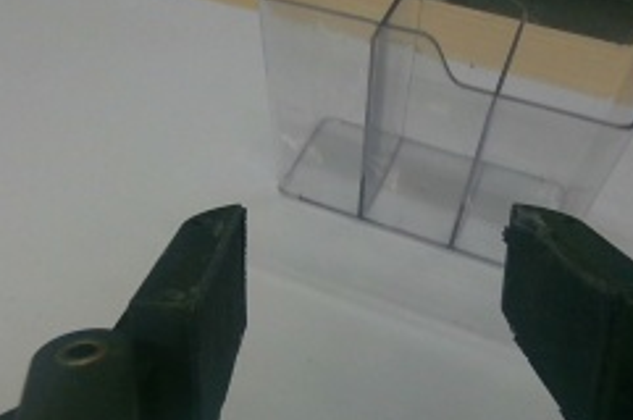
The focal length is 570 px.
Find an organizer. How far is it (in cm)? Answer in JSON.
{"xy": [463, 135], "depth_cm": 19.7}
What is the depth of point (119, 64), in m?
0.33
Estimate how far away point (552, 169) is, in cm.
19.2
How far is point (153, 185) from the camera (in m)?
0.27
